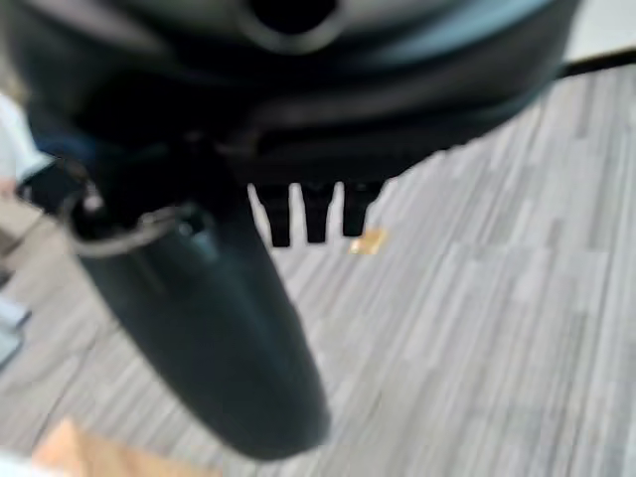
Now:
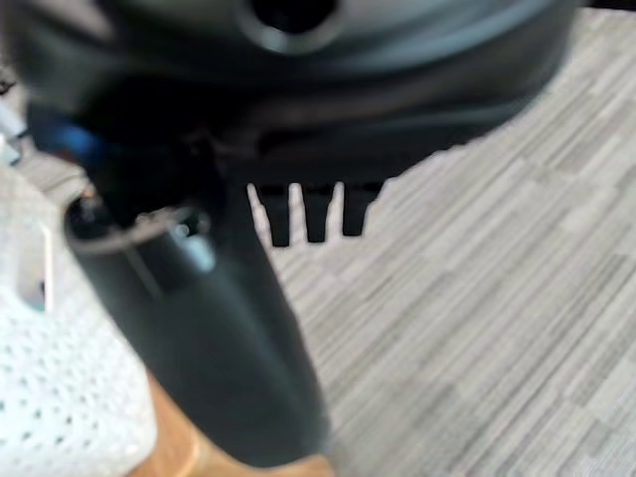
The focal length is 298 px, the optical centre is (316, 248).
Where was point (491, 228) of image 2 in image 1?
[455, 316]
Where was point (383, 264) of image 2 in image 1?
[370, 384]
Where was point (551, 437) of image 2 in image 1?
out of view
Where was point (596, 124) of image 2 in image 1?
[507, 194]
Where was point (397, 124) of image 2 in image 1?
on the gripper
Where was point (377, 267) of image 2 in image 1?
[365, 389]
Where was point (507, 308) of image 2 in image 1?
[500, 403]
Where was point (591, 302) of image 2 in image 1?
[573, 373]
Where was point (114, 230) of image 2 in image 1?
on the gripper
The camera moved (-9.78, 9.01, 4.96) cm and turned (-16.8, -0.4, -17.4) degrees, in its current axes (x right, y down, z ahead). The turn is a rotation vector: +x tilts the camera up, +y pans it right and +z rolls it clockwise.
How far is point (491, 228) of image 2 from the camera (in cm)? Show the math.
Match in image 1: (455, 316)
Lens distortion: small
Corrected for the turn = (455, 316) rotated by (16.8, 0.4, 17.4) degrees = (439, 266)
Disparity in x = 439 - 491 = -52 px
Pixels from centre = 439 - 316 = 123 px
Depth = (focal length * move right - pixels from centre * move ahead) / disparity = (298 * (-9.78) - 123 * 4.96) / (-52) = (-2914.44 - 610.08) / (-52) = -3524.52 / (-52) = 67.8 cm
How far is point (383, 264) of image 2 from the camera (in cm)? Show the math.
Match in image 1: (370, 384)
Lens distortion: small
Corrected for the turn = (370, 384) rotated by (16.8, 0.4, 17.4) degrees = (340, 299)
Disparity in x = 340 - 383 = -43 px
Pixels from centre = 340 - 316 = 24 px
Depth = (focal length * move right - pixels from centre * move ahead) / disparity = (298 * (-9.78) - 24 * 4.96) / (-43) = (-2914.44 - 119.04) / (-43) = -3033.48 / (-43) = 70.5 cm
